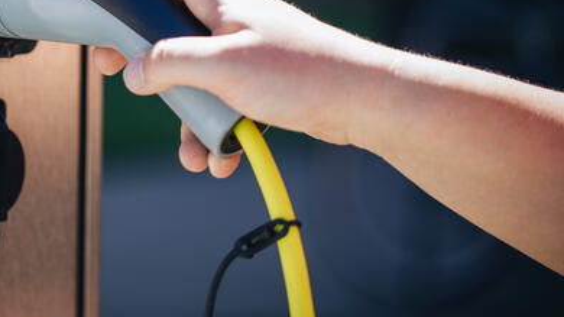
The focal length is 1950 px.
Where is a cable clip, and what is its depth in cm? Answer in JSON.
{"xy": [263, 236], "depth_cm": 91.7}
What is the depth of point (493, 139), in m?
0.973
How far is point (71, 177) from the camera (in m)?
1.139
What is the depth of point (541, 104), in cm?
99.1
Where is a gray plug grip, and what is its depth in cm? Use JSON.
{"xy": [74, 25], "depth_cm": 97.8}
